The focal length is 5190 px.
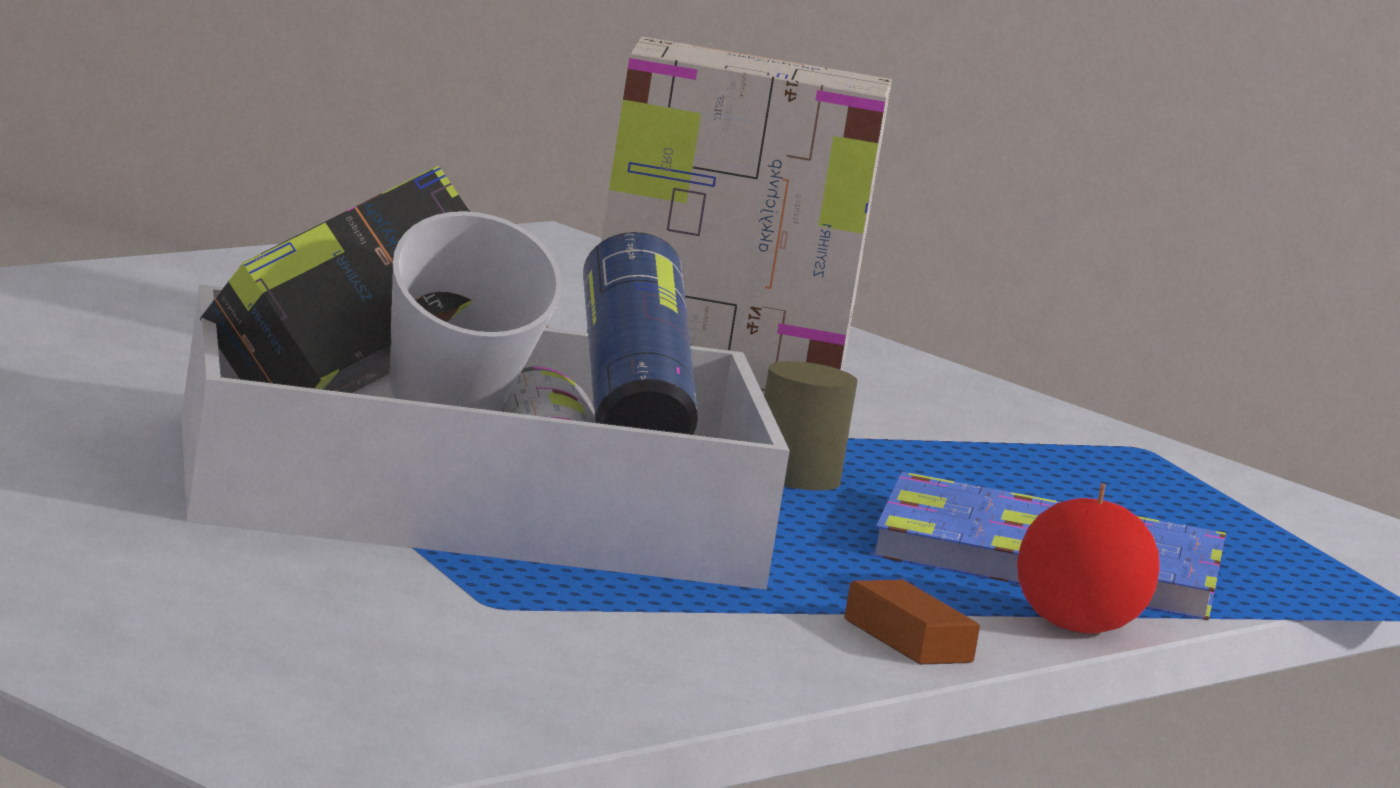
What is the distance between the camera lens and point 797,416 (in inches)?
113.13

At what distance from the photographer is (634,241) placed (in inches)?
108.55

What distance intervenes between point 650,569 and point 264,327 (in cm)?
23.8

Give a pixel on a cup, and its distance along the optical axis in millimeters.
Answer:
(483,329), 2743 millimeters

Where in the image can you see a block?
(912, 622)

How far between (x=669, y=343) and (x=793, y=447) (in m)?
0.202

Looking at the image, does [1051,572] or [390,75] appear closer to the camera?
[1051,572]

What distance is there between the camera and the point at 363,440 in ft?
8.643

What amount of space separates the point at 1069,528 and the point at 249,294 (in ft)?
1.447

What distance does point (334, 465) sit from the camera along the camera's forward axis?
8.648 ft

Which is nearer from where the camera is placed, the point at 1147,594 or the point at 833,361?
the point at 1147,594

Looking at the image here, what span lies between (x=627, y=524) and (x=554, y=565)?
0.141ft

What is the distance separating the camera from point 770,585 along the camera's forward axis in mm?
2687

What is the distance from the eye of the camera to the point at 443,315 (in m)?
2.723

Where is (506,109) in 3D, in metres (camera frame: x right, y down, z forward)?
(-0.243, -0.357, 6.518)

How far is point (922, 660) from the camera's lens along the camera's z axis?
2.590 meters

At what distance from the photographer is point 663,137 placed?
2.917 metres

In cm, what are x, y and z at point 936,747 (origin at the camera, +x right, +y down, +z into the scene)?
(23.5, 35.1, 516.4)

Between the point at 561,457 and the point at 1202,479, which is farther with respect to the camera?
the point at 1202,479
